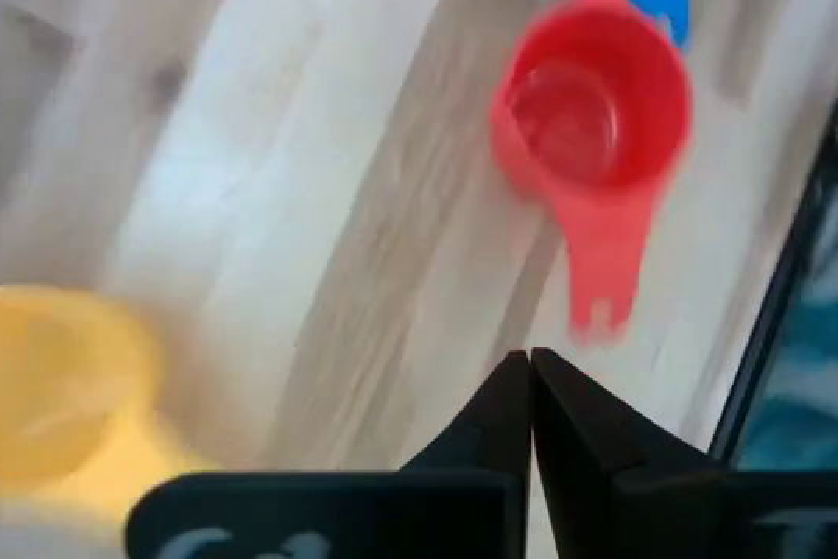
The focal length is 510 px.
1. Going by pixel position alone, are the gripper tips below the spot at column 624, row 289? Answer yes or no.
Yes.
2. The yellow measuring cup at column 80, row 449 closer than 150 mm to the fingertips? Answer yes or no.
no
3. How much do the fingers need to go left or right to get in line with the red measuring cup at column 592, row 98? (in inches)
Maybe 1.9 in to the right.
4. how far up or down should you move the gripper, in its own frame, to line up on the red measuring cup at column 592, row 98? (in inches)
Move 2.2 in up.
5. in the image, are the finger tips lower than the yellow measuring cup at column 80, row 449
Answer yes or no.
No.
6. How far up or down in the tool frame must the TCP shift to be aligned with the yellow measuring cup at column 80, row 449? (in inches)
Move the gripper 3.0 in down.
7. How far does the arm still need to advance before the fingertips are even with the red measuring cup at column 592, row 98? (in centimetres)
Roughly 18.4 cm ahead of the tips.
